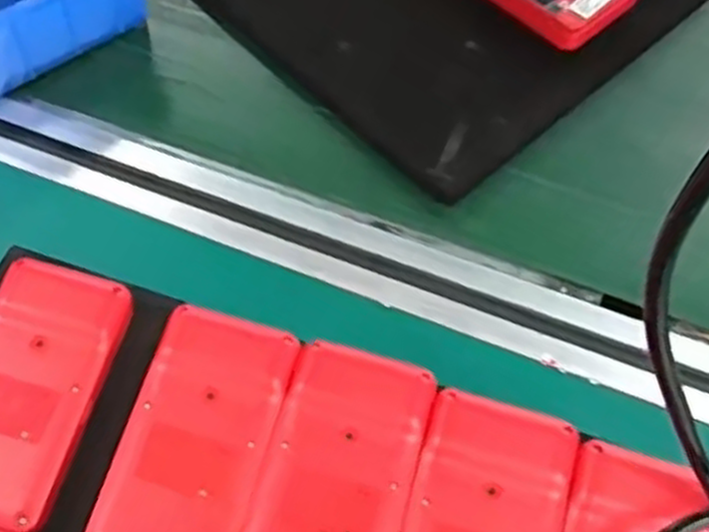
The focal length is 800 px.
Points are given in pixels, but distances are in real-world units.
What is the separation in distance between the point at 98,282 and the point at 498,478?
200mm

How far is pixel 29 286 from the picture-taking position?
35.9 cm

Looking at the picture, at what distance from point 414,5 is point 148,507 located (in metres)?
0.33

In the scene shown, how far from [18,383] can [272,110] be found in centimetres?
21.4

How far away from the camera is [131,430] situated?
335 mm

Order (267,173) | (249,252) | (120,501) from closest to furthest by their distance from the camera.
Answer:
(120,501) < (249,252) < (267,173)

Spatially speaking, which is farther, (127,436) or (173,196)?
(173,196)

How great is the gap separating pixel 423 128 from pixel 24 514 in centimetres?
28.3

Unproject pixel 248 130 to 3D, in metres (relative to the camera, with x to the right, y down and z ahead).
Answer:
(-0.062, -0.077, 0.458)

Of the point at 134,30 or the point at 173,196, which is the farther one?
the point at 134,30

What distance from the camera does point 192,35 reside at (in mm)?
487

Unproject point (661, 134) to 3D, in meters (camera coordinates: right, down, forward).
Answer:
(0.181, -0.077, 0.513)

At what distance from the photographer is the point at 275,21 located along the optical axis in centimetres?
49.0

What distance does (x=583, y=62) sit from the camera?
0.48m

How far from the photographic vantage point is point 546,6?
0.47 m

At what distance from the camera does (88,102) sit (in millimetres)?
464

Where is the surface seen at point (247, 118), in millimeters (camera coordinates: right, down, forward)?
(-63, -84, 462)

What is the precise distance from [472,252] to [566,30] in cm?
14.1

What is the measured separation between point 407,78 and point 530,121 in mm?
72

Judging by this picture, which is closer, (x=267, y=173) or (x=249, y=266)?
(x=249, y=266)

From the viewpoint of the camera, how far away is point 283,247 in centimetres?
40.9

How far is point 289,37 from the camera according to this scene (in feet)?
1.59

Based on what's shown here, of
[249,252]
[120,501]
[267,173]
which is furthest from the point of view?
[267,173]
